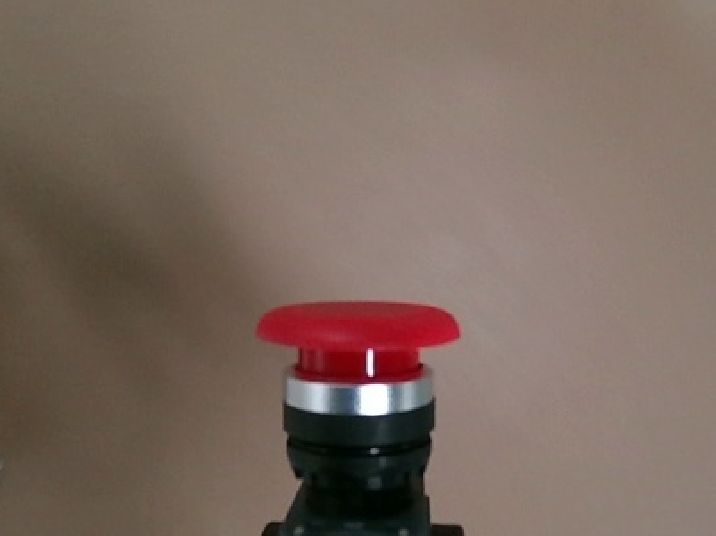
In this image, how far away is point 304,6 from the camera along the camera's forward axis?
1.306 feet

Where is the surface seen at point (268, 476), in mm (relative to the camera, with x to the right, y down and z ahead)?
(-53, 126, 416)

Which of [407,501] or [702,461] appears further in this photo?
[702,461]

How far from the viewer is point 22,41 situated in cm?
39.5

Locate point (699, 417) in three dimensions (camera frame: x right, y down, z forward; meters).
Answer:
(0.220, 0.096, 0.423)

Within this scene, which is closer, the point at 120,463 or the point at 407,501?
the point at 407,501

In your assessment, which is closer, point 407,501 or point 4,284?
point 407,501

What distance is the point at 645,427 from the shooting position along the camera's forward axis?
0.422 metres

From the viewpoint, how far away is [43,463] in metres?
0.411

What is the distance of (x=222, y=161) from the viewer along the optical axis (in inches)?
15.84

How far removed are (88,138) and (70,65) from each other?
0.040 m

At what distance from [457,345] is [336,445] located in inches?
11.53

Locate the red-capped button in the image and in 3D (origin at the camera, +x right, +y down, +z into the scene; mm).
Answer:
[359,352], at (1, 16, 133)

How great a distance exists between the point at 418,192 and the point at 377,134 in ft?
0.132

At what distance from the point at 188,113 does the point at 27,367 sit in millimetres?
171

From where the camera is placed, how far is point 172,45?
397mm

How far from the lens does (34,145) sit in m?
0.399

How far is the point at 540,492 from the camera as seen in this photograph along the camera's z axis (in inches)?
16.64
